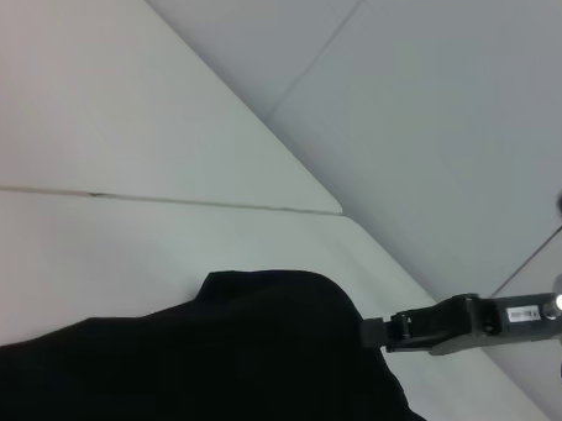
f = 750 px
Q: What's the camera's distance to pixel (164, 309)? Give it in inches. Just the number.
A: 18.2
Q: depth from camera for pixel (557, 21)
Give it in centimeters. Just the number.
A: 80.2
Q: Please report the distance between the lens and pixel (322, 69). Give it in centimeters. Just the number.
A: 92.0
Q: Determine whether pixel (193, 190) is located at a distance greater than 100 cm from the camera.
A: no
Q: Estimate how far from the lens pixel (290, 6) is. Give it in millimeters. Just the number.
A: 933
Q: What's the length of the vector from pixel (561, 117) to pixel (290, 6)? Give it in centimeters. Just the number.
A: 35.1
